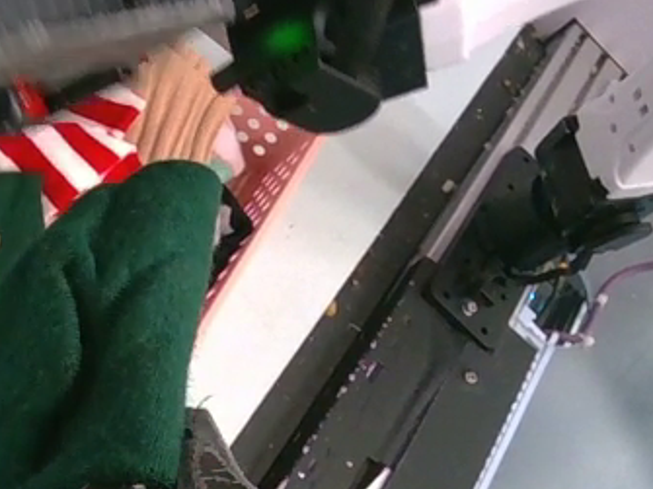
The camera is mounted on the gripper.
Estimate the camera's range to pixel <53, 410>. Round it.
Approx. 5 inches

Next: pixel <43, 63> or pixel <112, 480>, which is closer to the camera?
Pixel <112, 480>

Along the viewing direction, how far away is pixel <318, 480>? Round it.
Approx. 21 inches

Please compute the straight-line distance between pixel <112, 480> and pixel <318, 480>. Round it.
Approx. 18 inches

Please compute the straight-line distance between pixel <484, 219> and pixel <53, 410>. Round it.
Approx. 24 inches

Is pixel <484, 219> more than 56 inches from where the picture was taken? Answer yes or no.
No

